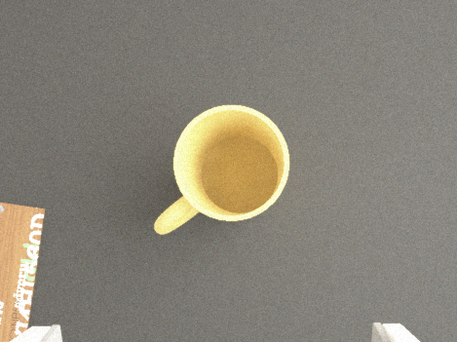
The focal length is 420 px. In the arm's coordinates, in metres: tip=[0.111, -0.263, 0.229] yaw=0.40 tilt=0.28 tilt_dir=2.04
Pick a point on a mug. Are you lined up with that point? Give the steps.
Mug: pixel (227, 167)
Going straight down, the gripper lands at: (246, 248)
Gap right in the image ~ -0.015 m
Gap up in the image ~ 0.069 m
Image right, in the arm's axes = (cos(yaw), sin(yaw)) = (cos(0.40), sin(0.40)) = (0.921, 0.389)
Image up, in the arm's axes = (-sin(yaw), cos(yaw)) = (-0.389, 0.921)
Move = gap right * image right + gap up * image up = -0.015 * (0.921, 0.389) + 0.069 * (-0.389, 0.921) = (-0.041, 0.058) m
New position = tip + move = (0.111, -0.263) + (-0.041, 0.058) = (0.070, -0.205) m
Distance to move = sqrt((-0.041)**2 + 0.058**2) = 0.071 m
Lined up (within 0.02 m)? 0.071 >= 0.02, so no
